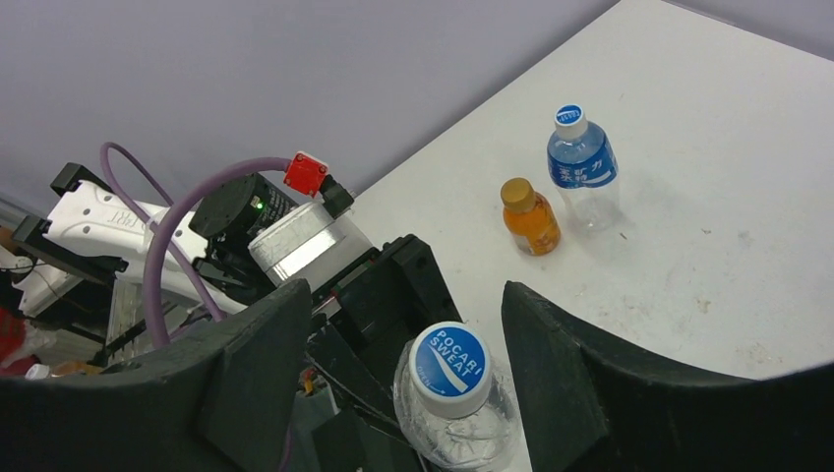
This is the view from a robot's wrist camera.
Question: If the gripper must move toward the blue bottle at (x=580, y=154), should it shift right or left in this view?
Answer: right

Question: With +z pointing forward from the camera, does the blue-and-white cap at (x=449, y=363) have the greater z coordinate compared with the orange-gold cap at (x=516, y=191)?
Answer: no

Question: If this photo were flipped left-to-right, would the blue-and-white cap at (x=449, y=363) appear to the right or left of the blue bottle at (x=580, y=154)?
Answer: right

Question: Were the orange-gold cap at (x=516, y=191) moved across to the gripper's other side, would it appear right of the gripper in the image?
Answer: no

